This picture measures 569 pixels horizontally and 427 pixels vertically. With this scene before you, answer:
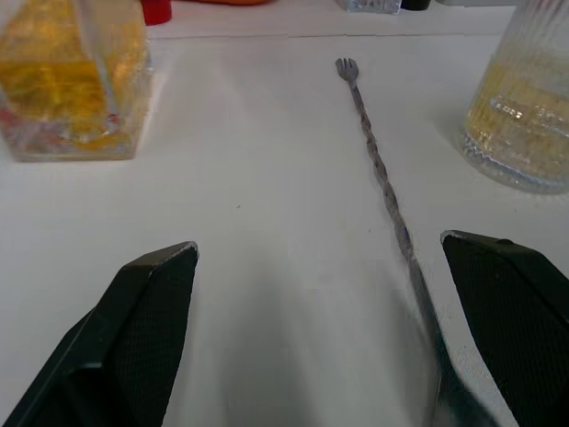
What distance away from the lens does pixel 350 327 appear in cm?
12.7

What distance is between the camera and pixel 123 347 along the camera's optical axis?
61 millimetres

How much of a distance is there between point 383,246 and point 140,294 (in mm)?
110

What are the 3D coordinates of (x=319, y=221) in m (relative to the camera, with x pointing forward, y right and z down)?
(0.162, 0.015, 0.003)

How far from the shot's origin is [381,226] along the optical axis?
161mm

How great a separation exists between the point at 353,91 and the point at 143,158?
14.6 cm

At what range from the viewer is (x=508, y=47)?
17.4cm

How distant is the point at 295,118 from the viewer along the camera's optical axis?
0.728ft

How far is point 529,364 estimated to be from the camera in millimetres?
67

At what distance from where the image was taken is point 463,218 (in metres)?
0.170

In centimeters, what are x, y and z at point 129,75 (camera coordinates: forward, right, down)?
(17.7, -7.6, -6.8)

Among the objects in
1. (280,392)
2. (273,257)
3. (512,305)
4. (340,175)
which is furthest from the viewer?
(340,175)

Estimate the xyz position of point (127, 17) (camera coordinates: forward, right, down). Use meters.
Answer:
(0.181, -0.079, -0.098)

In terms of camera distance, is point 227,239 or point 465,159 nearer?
point 227,239

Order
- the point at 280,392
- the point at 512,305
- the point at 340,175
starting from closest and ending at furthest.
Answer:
the point at 512,305 < the point at 280,392 < the point at 340,175

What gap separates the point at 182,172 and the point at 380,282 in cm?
10.8

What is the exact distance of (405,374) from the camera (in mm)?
116

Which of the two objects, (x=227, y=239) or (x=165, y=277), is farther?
(x=227, y=239)

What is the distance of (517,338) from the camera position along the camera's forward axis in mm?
70

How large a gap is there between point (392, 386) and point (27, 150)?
0.612 ft

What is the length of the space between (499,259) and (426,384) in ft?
0.193

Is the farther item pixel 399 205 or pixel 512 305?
pixel 399 205
